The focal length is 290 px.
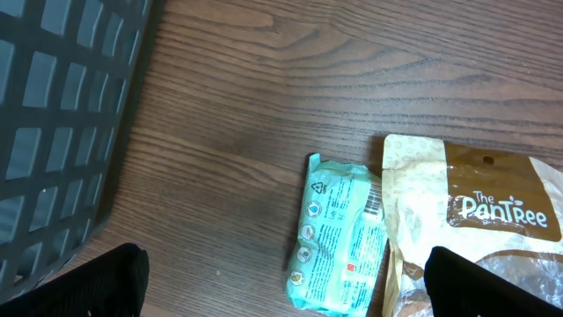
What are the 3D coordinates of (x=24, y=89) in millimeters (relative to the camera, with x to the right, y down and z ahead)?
(-115, -31, 126)

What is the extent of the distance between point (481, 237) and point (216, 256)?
215 mm

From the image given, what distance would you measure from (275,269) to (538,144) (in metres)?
0.248

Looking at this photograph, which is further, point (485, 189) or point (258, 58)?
point (258, 58)

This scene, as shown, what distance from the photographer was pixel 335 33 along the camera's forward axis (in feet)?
0.788

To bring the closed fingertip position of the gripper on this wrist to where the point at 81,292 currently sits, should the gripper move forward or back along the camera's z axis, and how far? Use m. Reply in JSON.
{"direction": "back", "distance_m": 0.027}

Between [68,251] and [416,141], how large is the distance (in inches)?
10.62

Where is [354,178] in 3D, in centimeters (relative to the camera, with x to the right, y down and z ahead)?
(5.7, 1.5, 22.6)

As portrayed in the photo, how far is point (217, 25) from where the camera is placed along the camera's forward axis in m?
0.246

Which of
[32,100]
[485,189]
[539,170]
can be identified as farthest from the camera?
[539,170]

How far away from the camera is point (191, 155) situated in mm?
256

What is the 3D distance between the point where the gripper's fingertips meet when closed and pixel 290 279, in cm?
14.8

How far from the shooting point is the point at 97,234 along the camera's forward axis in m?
0.269

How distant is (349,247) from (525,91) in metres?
0.194

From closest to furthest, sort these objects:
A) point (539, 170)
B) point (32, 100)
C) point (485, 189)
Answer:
1. point (32, 100)
2. point (485, 189)
3. point (539, 170)

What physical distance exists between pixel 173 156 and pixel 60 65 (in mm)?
124

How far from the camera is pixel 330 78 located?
24.3cm

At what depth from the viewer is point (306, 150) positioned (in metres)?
0.249

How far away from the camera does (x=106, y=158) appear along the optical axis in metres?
0.214

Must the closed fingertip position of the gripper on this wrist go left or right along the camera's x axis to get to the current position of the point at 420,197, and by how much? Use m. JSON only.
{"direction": "right", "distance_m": 0.099}

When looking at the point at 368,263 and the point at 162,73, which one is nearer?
the point at 368,263

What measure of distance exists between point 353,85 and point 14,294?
0.268 m

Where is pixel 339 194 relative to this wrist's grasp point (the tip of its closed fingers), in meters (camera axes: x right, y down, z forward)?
(0.045, -0.006, 0.130)

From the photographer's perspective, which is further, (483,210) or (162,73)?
(162,73)

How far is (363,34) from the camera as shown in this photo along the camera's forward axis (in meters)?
0.239

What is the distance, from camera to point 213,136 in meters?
0.254

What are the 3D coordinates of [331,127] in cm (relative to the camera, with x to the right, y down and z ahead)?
(4.2, -2.8, 24.6)
